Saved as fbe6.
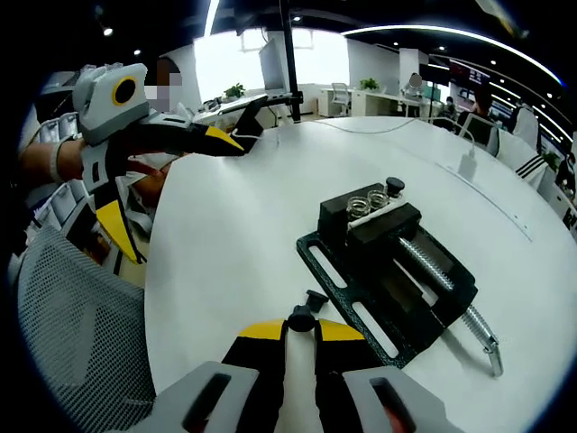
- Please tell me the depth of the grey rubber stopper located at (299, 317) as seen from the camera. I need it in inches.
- approx. 4.6 inches
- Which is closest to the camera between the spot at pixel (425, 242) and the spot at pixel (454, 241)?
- the spot at pixel (425, 242)
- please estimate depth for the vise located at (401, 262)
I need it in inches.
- approx. 5.5 inches
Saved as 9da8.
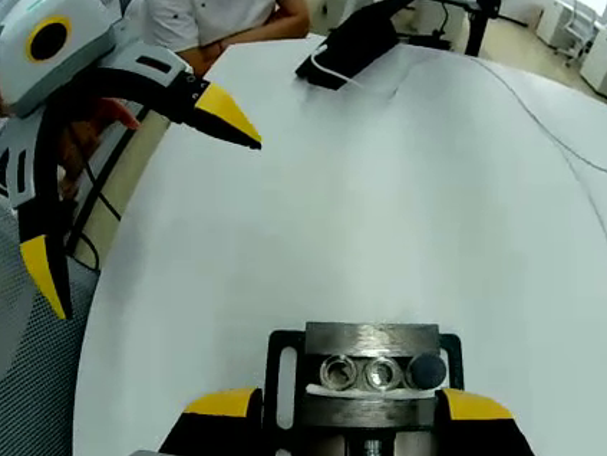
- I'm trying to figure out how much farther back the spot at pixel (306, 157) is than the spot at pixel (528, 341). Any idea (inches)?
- approx. 4.8 inches
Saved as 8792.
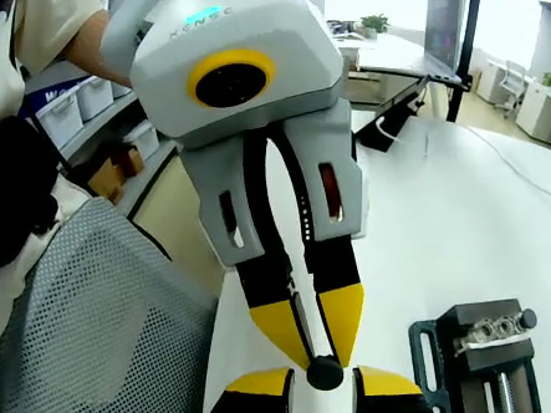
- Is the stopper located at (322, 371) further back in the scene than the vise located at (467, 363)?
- no
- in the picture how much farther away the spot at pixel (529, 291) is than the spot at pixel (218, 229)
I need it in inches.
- approx. 2.8 inches
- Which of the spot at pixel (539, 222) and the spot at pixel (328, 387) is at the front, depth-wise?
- the spot at pixel (328, 387)
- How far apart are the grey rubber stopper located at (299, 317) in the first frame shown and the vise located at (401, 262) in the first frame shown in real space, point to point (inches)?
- approx. 3.7 inches
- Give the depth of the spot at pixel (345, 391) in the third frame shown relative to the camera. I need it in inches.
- approx. 6.6 inches
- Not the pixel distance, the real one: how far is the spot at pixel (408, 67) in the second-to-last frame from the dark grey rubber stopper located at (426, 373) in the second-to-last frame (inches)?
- approx. 17.5 inches
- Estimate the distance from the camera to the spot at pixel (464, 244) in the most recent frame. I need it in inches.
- approx. 10.3 inches
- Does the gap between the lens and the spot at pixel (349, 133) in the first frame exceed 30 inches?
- no
